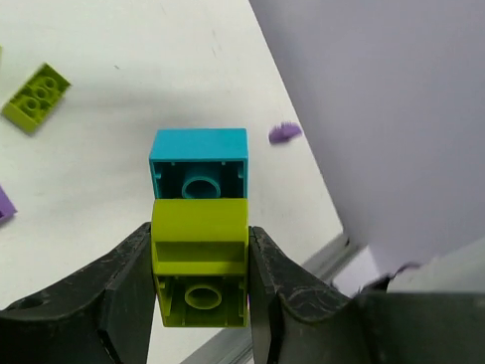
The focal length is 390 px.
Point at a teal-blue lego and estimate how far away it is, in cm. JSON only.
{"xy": [200, 164], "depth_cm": 13.2}
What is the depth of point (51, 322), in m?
0.05
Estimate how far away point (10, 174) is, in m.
0.34
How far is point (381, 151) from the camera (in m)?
0.74
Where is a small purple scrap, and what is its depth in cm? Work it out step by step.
Location: (284, 131)
Edge pixels: (269, 140), (299, 125)
Size in the image = sqrt((299 - 269)^2 + (140 - 125)^2) = 34 px
True size ≈ 6.1 cm
Distance = focal length * true size / size in the image = 390 * 6.1 / 34 = 70.0 cm
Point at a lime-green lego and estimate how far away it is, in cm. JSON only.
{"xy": [200, 234], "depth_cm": 12.5}
